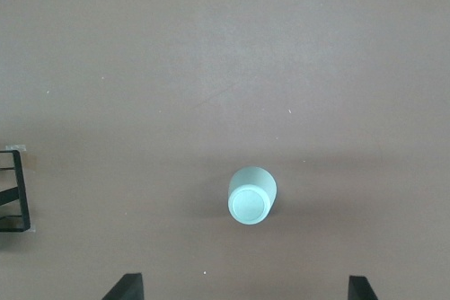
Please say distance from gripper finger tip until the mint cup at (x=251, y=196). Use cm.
Around 29.8 cm to the mint cup at (x=251, y=196).
